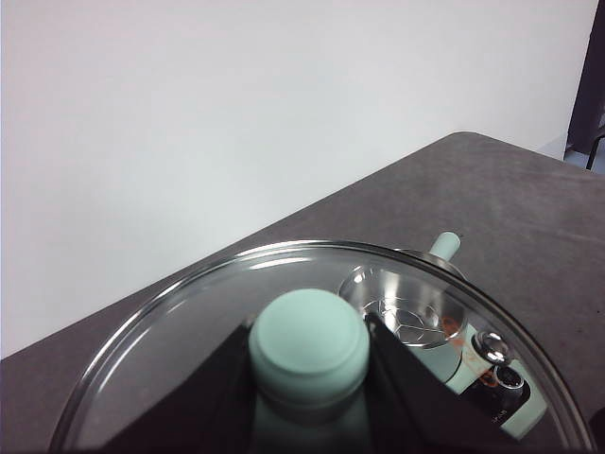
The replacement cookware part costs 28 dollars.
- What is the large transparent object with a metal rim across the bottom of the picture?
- A glass lid
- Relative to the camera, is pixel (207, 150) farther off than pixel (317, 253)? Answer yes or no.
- Yes.
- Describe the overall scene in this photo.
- A glass lid with a metal rim and a pale green knob is held close to the camera. Behind it is a dark grey surface with a shiny metal bowl-like object and some pale green and black parts, seen partly through the glass. A plain, light-coloured wall or panel fills the upper left.
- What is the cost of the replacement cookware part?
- 28 dollars
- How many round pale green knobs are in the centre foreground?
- There is one round pale green knob.
